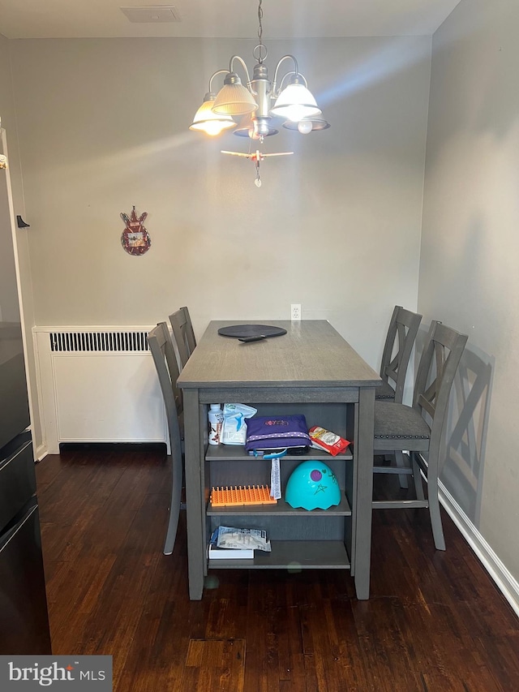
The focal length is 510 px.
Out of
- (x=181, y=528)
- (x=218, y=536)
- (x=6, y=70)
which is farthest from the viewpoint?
(x=6, y=70)

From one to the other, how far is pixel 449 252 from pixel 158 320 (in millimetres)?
1776

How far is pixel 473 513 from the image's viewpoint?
2.32 meters

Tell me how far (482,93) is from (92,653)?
2677 millimetres

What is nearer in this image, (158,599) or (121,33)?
(158,599)

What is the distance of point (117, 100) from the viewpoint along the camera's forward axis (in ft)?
9.93

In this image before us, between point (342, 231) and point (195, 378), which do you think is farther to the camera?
point (342, 231)

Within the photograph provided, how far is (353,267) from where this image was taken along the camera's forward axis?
3.19 m

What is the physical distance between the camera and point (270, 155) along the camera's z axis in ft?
7.75

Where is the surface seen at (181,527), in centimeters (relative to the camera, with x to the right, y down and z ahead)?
(-38, 89, 250)

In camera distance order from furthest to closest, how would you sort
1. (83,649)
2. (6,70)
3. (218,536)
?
(6,70) > (218,536) > (83,649)

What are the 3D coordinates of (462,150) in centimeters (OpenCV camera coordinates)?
(99, -95, 248)

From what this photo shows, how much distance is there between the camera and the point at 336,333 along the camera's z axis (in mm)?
2789

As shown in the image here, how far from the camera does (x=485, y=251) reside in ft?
7.30

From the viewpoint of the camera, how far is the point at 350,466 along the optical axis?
77.1 inches

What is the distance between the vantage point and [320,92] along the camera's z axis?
3018 mm

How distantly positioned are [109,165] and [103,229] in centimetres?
38

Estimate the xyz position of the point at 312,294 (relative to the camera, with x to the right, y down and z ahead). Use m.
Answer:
(0.34, -0.32, 3.22)

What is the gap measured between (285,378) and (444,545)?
1.13 m

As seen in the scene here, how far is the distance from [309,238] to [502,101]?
4.37 feet

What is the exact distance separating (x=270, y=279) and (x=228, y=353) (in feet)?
3.46

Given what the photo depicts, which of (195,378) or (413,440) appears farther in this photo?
(413,440)

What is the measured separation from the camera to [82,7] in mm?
2580
